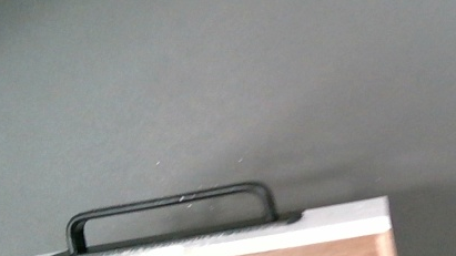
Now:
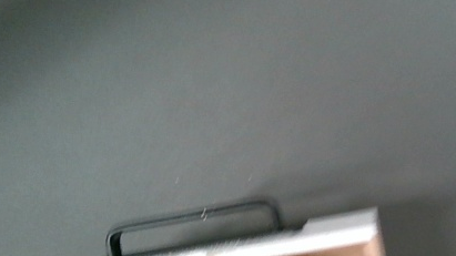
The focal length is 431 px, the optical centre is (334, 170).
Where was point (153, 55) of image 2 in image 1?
[130, 18]
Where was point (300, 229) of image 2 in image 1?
[297, 220]
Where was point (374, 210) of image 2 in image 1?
[383, 200]
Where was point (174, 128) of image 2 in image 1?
[155, 102]
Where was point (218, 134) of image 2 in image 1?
[204, 110]
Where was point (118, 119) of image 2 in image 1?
[90, 91]
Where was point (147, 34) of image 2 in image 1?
out of view
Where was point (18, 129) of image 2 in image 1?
out of view
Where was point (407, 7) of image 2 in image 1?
out of view
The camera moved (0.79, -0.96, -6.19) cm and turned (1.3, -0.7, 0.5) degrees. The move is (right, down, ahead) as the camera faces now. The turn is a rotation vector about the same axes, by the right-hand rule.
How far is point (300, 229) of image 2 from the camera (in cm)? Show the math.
In image 1: (297, 220)
Lens distortion: small
With the camera's turn undone = (297, 220) rotated by (-1.3, 0.7, -0.5) degrees = (303, 230)
Parallax in x = 303 - 300 = 3 px, too small to triangulate
Depth by eye ≈ 38.1 cm
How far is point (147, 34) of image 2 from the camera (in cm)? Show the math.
In image 1: out of view, so can't triangulate
Depth by eye ≈ 51.1 cm
